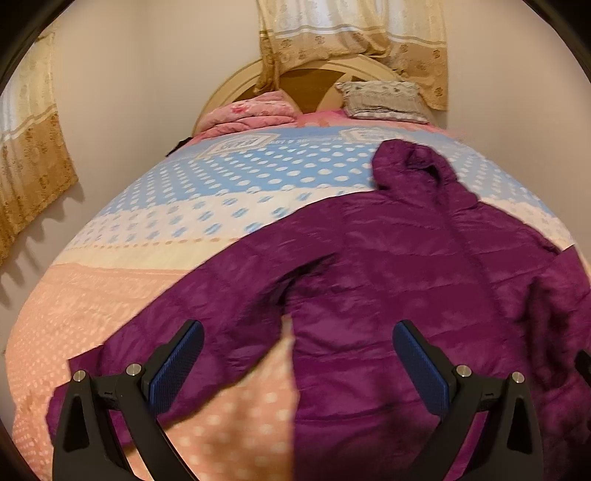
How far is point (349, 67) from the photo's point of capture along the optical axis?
1.181m

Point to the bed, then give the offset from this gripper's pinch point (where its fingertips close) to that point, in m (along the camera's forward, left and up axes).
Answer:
(154,230), offset (0.276, 0.297, 0.085)

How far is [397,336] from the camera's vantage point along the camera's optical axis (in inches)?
4.10

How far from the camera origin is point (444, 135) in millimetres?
891

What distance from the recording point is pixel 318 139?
0.784 metres

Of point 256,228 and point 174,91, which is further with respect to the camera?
point 174,91

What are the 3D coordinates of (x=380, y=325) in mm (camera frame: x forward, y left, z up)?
(190, -74, -64)

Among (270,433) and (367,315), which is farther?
(367,315)

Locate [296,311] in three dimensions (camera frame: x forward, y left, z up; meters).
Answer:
(0.212, 0.001, -0.054)

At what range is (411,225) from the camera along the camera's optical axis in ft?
0.992

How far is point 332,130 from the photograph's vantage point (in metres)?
0.908

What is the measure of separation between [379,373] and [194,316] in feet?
0.632

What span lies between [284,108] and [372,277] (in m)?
1.260

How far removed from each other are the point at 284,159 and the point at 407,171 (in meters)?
0.342

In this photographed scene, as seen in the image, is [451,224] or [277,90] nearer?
[451,224]

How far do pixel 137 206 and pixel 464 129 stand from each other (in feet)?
7.210

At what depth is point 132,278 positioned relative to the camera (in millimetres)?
301

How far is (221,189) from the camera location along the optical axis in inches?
19.92
